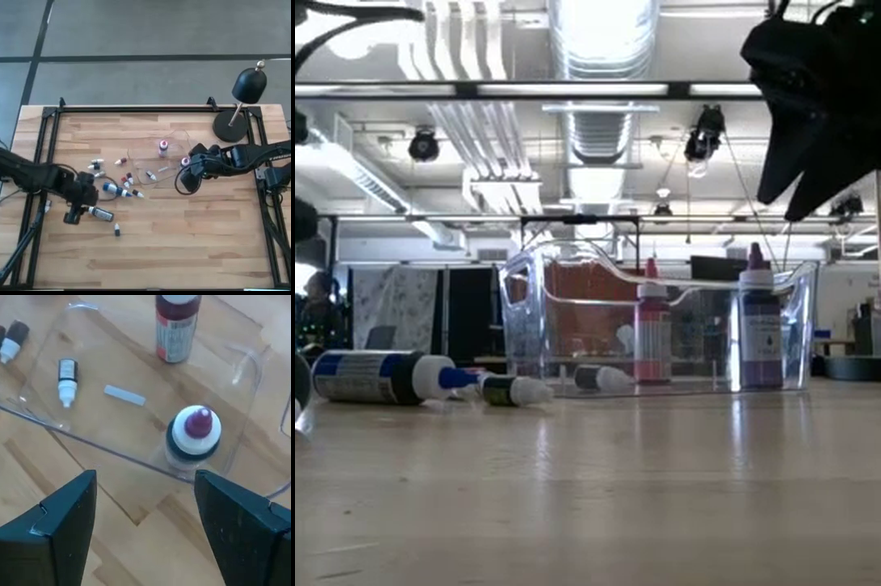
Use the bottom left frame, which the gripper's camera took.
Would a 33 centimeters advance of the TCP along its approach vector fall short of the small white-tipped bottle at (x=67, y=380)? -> No.
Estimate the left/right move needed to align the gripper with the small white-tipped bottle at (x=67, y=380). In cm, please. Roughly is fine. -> 7 to the left
